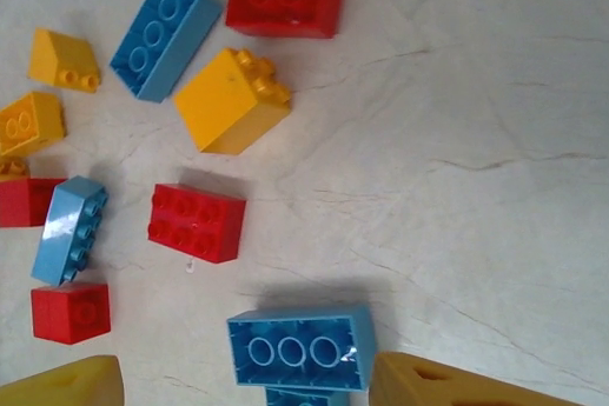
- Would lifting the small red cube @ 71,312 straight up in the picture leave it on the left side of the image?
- yes
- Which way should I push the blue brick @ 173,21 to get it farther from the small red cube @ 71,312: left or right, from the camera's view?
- right
